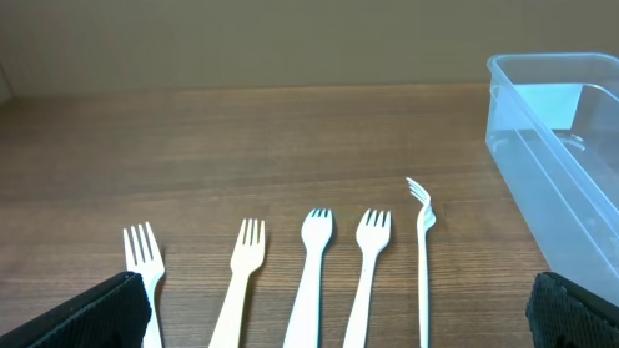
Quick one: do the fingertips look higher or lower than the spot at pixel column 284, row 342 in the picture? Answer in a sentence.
The fingertips are higher in the picture.
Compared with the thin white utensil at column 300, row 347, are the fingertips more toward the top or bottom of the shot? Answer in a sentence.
The fingertips are nearer the top of the shot than the thin white utensil at column 300, row 347.
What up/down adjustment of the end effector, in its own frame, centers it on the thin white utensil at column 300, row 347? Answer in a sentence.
You'd move 15.7 cm down.
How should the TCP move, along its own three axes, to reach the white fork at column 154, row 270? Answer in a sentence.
Shift 14.8 cm left, 15.6 cm down and 17.4 cm forward.
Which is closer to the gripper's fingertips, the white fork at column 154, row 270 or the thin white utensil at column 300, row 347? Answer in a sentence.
Closest is the thin white utensil.
